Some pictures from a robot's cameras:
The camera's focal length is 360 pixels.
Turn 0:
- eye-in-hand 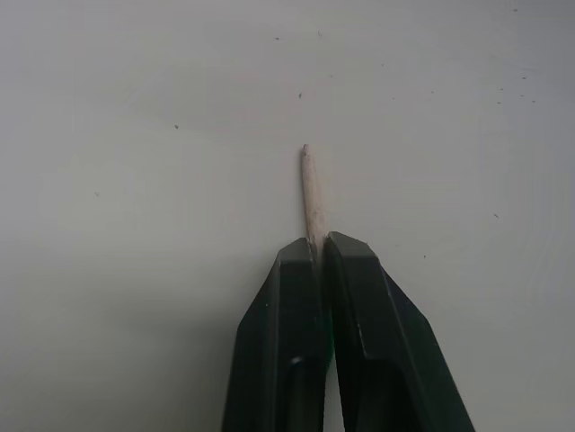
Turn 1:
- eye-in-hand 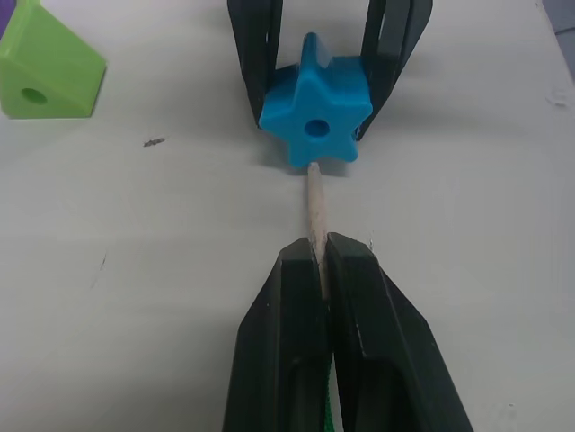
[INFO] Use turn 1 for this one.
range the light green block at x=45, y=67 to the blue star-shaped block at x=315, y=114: 9.2 centimetres
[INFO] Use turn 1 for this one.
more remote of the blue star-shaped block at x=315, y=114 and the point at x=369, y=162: the point at x=369, y=162
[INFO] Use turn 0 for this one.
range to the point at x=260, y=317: 6.7 centimetres
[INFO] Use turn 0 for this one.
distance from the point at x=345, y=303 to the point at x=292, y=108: 7.7 centimetres
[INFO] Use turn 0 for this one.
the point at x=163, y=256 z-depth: 9.6 centimetres
